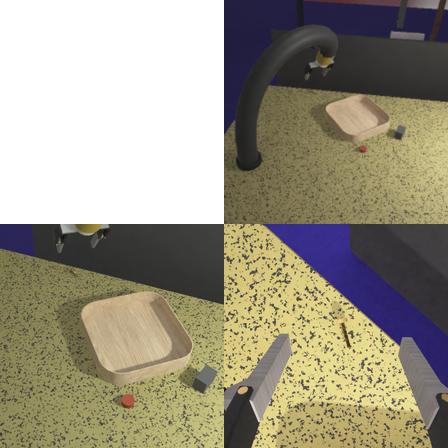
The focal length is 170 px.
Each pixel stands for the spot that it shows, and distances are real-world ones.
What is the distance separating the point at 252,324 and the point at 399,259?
0.61m

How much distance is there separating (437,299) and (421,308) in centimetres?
19.3

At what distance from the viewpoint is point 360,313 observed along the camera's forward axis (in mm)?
239

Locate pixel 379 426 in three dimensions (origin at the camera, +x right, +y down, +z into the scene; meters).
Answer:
(0.061, 0.126, 0.239)

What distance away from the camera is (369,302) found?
0.96m

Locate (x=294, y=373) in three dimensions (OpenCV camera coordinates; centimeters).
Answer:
(-6.0, 5.3, 25.0)

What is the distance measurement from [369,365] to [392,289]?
31.98 inches

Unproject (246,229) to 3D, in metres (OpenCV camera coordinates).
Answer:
(-0.129, -0.154, 0.253)

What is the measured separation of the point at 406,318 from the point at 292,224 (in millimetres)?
836

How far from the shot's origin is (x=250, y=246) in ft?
0.83

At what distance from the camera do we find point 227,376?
26.1cm

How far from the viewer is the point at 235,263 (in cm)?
25.6

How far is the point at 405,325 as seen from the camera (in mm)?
943

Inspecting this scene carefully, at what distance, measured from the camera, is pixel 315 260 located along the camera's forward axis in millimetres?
988

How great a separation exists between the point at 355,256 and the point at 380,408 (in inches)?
35.74

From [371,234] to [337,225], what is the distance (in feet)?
1.32

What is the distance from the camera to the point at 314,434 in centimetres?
24.9

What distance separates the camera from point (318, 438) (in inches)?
9.80
